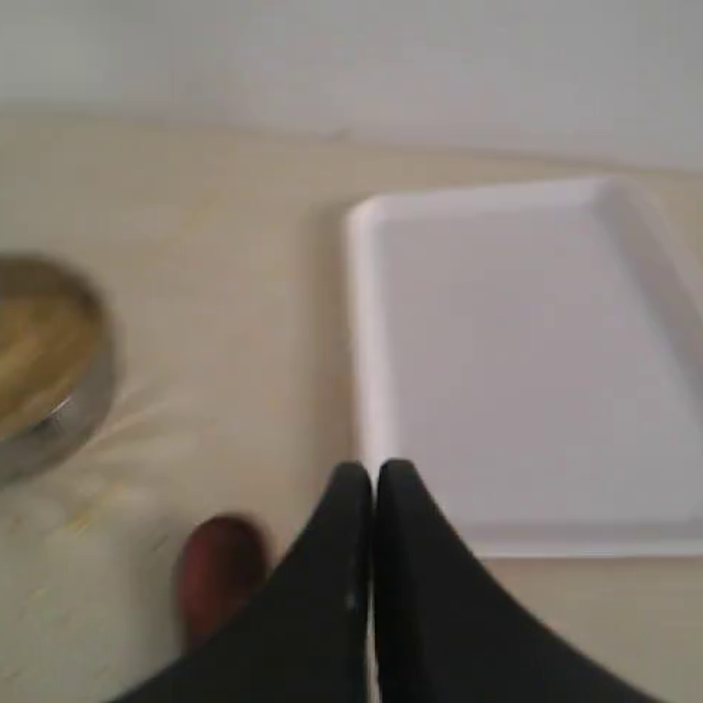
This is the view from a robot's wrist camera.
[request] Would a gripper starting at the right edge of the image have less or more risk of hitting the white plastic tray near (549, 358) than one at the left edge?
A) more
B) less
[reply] A) more
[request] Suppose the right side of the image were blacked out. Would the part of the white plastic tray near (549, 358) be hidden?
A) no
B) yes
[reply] B) yes
